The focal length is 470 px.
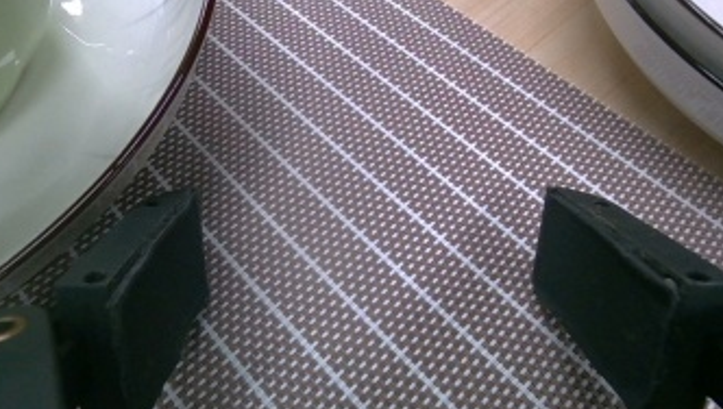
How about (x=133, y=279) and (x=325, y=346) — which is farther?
(x=325, y=346)

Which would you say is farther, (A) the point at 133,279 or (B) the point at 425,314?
(B) the point at 425,314

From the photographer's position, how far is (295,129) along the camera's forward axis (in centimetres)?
12.3

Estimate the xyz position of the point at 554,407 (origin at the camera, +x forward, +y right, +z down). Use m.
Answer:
(0.097, 0.038, 0.040)

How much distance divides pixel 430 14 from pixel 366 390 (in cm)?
11.1

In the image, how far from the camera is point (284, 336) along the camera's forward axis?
3.90 inches

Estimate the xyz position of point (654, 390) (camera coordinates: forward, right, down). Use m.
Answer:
(0.067, 0.039, 0.025)

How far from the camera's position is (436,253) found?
0.110 meters

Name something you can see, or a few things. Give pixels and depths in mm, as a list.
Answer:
- striped placemat [386, 144]: 123 mm
- saucer [83, 122]: 113 mm

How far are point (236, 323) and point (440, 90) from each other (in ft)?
0.270

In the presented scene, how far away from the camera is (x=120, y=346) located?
0.194ft

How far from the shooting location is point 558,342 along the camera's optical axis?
0.103 meters

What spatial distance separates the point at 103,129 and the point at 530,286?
108 millimetres

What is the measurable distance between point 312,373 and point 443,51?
0.097m

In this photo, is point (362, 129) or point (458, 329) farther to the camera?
point (362, 129)

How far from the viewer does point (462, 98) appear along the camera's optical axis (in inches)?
5.20

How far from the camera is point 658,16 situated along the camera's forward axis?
10.3 centimetres

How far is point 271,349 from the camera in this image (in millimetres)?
98
